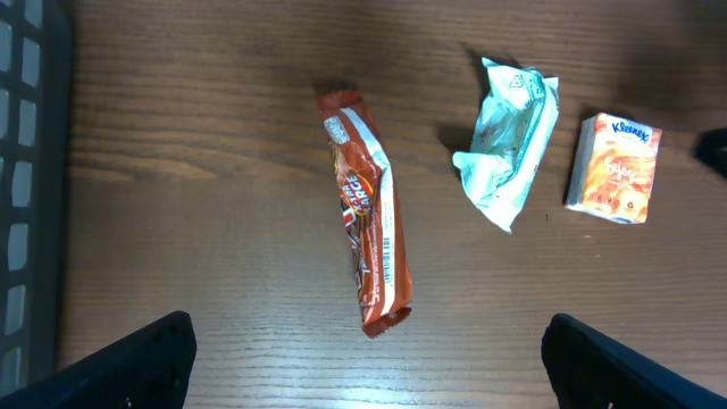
The teal packet at <518, 113>, compared to the brown snack bar, appears on the right side in the image.
For the small orange packet at <615, 166> to get to the brown snack bar, it must be dragged across the image to the left.
